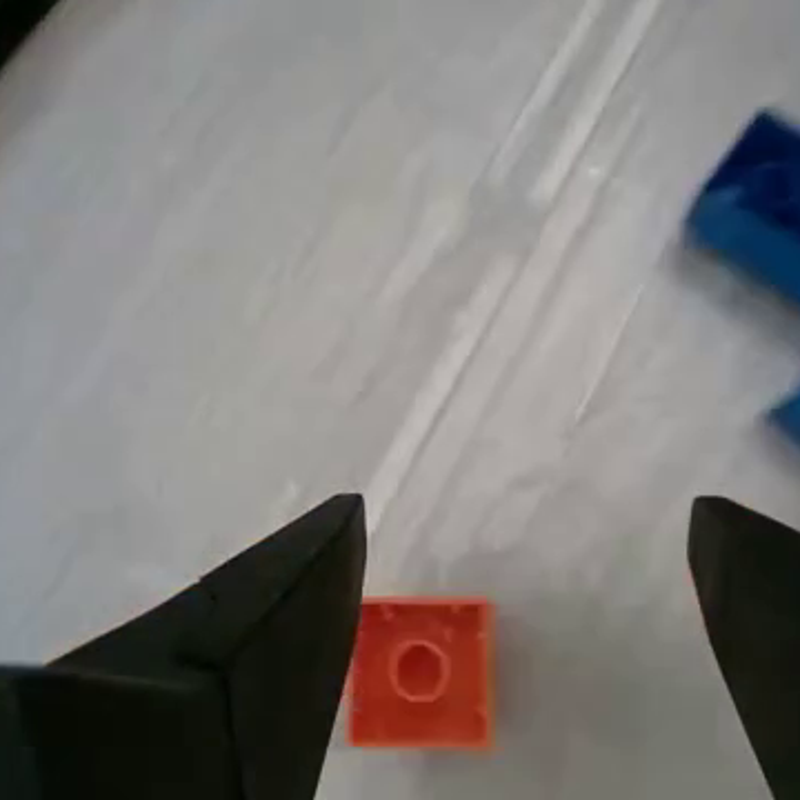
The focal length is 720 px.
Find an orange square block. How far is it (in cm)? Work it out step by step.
Location: (421, 670)
Endpoints: (421, 598), (421, 745)
Span in the image = 745 - 598 = 147 px
True span ≈ 3.1 cm
Depth = focal length × true span / span in the image = 720 × 3.1 / 147 = 15.2 cm
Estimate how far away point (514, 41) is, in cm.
23.2
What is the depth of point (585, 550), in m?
0.189
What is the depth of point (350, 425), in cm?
20.1
